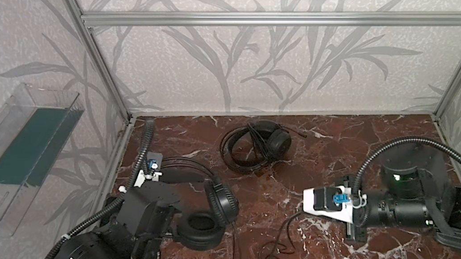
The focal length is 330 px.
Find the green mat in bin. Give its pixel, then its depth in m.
(27, 160), 0.631 m
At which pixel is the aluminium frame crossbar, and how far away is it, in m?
(449, 19), 0.958 m
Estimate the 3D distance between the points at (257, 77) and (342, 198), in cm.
81.2
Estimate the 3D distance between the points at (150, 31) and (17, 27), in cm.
34.6
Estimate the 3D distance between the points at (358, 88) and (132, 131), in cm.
84.4
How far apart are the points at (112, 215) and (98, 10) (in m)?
0.70
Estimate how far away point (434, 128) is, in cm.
122.6
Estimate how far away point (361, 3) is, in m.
0.96
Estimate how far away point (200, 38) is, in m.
1.04
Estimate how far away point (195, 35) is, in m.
1.03
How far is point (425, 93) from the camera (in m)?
1.21
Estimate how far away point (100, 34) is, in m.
1.01
